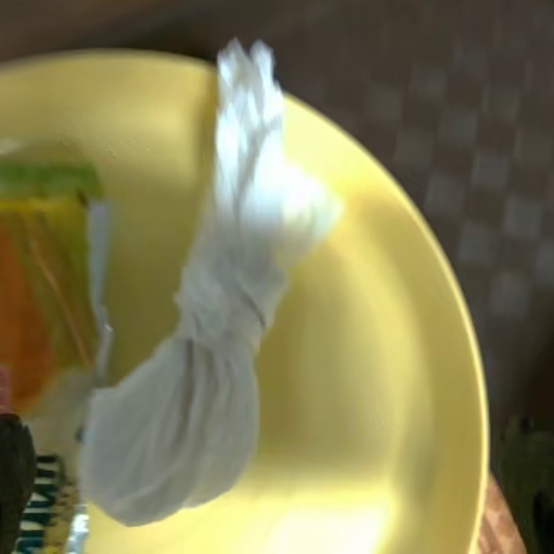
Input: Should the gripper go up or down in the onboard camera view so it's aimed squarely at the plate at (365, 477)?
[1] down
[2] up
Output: 1
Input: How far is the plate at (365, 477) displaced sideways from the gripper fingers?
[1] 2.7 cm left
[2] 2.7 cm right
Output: 2
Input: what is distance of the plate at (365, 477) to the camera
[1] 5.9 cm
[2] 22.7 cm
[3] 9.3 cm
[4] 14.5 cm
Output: 4
